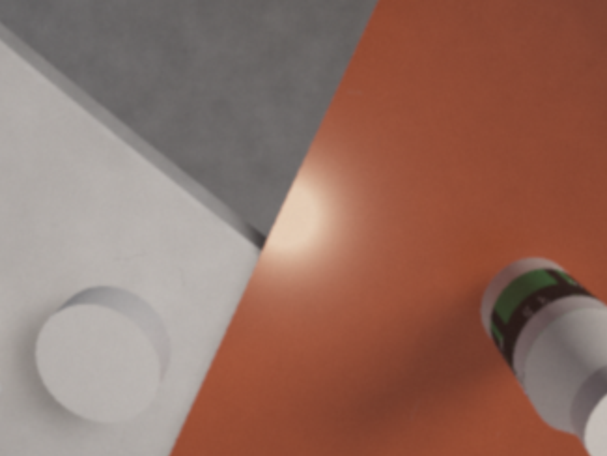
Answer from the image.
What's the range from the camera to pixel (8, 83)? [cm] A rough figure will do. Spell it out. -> twenty-five centimetres
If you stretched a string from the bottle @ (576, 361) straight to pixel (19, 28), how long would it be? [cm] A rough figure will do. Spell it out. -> one hundred twelve centimetres
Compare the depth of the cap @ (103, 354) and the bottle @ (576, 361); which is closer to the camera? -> the bottle
